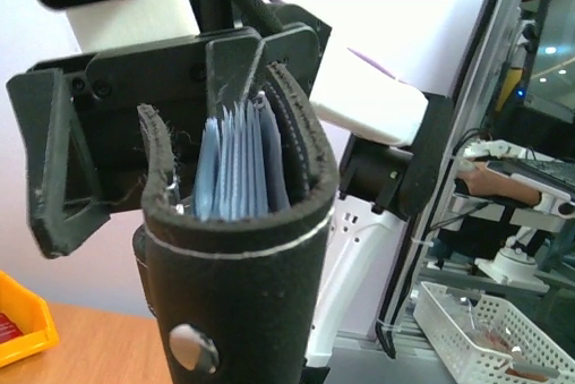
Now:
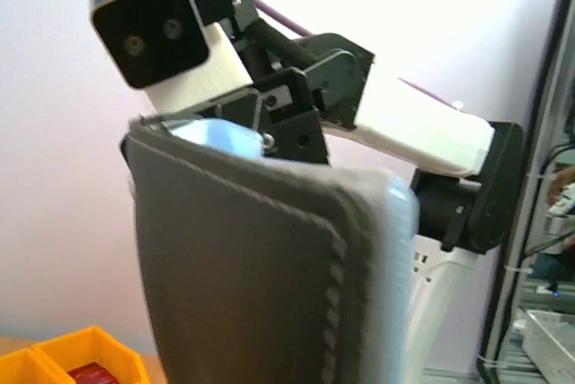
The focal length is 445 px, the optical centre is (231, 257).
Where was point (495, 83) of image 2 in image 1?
[425, 61]
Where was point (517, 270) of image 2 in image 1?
[421, 242]
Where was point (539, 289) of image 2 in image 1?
[429, 264]
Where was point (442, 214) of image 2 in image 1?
[375, 178]
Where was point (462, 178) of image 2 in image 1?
[395, 147]
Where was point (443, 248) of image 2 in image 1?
[373, 210]
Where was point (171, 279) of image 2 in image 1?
moved
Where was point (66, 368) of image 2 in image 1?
out of view
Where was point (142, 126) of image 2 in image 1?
moved
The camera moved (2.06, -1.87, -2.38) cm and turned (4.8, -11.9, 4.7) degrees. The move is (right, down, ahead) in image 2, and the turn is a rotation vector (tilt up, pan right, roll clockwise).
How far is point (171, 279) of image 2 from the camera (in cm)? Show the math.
Same point in image 1: it moved, so can't triangulate
Depth ≈ 11.8 cm
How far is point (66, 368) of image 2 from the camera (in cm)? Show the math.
Same point in image 1: out of view, so can't triangulate
Depth ≈ 76.2 cm
